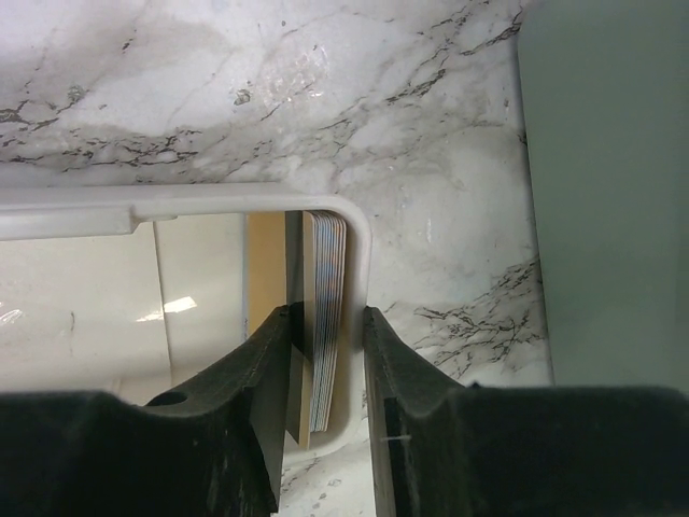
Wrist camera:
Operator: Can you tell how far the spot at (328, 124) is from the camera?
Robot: ~0.179 m.
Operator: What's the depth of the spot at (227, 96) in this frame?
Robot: ~0.163 m.
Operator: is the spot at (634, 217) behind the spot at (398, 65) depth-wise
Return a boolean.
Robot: False
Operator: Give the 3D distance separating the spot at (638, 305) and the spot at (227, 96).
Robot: ~0.183 m.
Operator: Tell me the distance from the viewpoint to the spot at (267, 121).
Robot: ~0.170 m.
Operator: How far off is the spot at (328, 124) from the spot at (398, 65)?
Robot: ~0.040 m.
